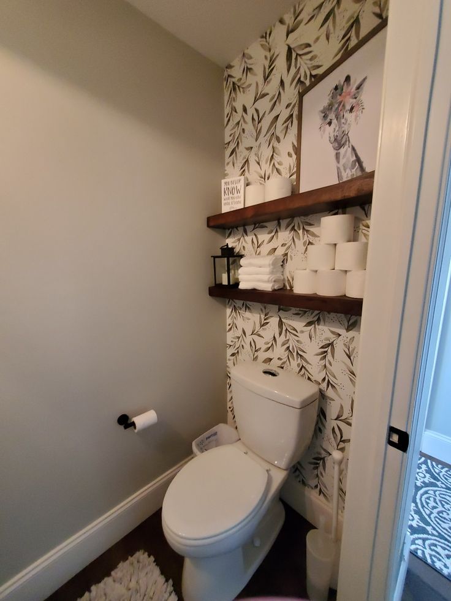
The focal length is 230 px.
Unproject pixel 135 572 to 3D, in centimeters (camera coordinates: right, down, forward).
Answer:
(-41, 124, 104)

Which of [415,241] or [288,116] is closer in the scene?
[415,241]

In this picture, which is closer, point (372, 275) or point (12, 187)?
point (372, 275)

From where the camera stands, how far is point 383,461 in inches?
24.0

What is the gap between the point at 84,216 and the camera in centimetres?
96

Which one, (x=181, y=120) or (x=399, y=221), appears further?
(x=181, y=120)

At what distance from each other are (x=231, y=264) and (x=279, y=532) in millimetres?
1485

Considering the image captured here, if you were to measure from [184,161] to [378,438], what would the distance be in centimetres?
142

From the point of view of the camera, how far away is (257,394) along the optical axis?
1115 mm

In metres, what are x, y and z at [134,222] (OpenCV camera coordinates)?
(-0.43, -0.37, 1.09)

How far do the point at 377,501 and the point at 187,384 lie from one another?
1.00 meters

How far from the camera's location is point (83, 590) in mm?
986

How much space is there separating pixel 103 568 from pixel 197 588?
49 cm

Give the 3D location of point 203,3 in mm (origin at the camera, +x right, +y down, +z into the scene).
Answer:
(-94, -1281, 988)

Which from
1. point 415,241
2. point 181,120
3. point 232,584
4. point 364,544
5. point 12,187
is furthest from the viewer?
point 181,120

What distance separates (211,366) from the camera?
1.51 meters

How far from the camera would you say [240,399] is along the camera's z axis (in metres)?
1.20

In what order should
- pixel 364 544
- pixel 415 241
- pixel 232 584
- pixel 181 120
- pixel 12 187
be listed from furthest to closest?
pixel 181 120
pixel 232 584
pixel 12 187
pixel 364 544
pixel 415 241

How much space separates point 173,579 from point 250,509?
0.57m

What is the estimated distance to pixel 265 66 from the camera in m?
1.16

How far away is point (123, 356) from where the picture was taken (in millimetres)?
1123

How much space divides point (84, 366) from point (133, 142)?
3.40ft

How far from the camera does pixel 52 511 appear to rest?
3.22ft
